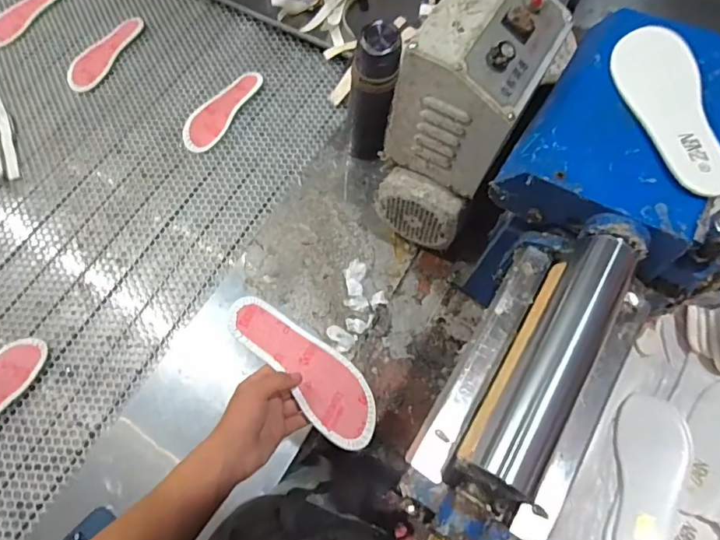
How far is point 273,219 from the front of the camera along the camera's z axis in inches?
33.51

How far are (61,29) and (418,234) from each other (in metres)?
0.92

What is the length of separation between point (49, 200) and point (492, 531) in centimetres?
86.7

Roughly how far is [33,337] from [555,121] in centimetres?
82.7

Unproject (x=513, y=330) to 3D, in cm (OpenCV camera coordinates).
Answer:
(15.3, 6.1, 52.8)

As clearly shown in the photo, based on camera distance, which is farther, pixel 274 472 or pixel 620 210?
pixel 274 472

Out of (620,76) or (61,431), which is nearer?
(620,76)

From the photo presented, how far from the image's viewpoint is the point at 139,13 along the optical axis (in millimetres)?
1024

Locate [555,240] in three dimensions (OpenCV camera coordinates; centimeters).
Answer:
(20.5, -3.3, 55.2)

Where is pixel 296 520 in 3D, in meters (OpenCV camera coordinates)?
(-0.069, 0.260, 0.518)

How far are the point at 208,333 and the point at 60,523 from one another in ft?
1.08

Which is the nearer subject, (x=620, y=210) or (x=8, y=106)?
(x=620, y=210)

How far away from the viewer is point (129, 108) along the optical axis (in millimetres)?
940

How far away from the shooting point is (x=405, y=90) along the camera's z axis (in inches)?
22.84

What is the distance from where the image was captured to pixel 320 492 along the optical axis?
2.378 ft

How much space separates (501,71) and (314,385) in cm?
41.1

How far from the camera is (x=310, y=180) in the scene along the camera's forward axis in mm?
875

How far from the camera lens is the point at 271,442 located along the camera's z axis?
549 millimetres

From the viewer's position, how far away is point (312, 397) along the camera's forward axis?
22.85 inches

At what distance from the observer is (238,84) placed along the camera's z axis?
3.180ft

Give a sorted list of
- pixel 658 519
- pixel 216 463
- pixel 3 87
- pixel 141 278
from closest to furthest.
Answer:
pixel 216 463 → pixel 658 519 → pixel 141 278 → pixel 3 87

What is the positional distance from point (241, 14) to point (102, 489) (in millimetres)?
961

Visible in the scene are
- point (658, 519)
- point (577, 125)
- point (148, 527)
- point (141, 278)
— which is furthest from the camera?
point (141, 278)
